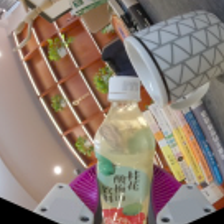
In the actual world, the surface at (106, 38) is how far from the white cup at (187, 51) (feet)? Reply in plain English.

About 8.0 feet, straight-line.

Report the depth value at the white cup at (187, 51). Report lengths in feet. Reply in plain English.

Depth: 0.3 feet.

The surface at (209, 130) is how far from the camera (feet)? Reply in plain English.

I'd estimate 0.7 feet.

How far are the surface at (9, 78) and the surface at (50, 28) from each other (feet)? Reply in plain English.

Approximately 3.8 feet.

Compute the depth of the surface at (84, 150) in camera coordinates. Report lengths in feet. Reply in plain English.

Approximately 8.2 feet.

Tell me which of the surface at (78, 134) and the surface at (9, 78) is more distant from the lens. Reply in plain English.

The surface at (78, 134) is deeper.

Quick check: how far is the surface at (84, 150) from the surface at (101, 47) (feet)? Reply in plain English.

It's about 6.0 feet.

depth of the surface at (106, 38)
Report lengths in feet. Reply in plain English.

Looks like 7.2 feet.

